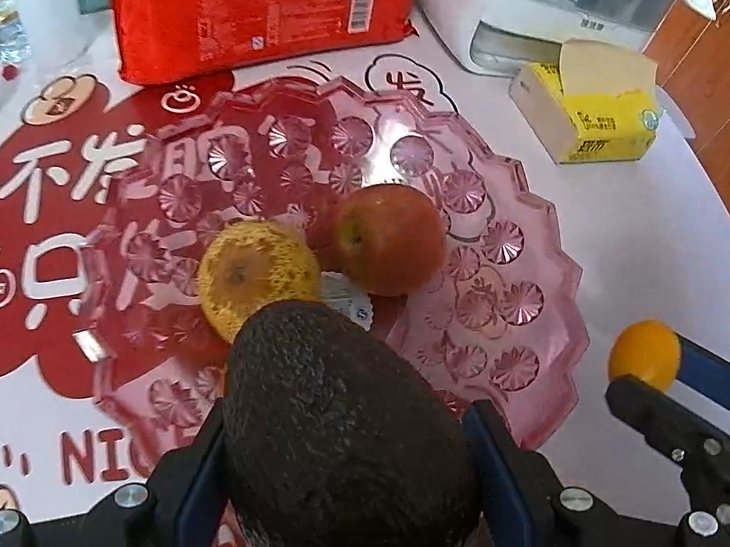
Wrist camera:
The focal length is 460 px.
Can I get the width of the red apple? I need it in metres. 0.065
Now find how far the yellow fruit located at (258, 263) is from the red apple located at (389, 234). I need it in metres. 0.077
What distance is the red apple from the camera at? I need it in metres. 0.256
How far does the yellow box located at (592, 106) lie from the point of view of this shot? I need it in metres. 0.356
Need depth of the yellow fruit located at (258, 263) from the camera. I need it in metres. 0.226
